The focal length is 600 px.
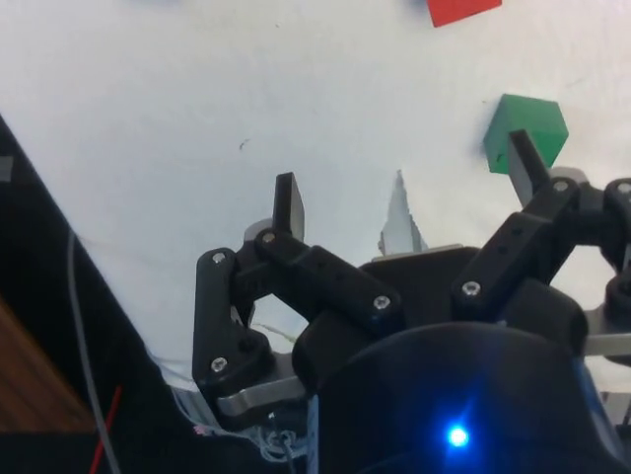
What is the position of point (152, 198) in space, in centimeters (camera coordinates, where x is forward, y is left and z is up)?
(64.2, 17.6, 5.2)

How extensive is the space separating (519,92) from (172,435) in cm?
84.9

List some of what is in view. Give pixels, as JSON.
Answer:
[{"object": "red block", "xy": [461, 9]}, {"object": "green block", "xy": [526, 128]}]

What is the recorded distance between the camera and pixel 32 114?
578 mm

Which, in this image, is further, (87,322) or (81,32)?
(87,322)

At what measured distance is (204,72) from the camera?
53.1 centimetres

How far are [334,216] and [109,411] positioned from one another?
0.712 m

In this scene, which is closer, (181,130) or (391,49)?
(391,49)

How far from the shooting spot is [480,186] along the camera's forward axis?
595 millimetres

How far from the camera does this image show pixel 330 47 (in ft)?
1.660

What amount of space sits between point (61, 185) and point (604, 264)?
589mm

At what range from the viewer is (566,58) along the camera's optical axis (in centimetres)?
49.8

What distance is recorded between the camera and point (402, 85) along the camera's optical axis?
1.722 ft

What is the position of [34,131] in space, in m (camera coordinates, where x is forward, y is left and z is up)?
(0.593, 0.278, 0.114)

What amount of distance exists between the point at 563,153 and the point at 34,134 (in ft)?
1.671

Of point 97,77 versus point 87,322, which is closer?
point 97,77

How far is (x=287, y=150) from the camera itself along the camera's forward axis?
1.913 ft

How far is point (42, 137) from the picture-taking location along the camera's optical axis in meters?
0.597
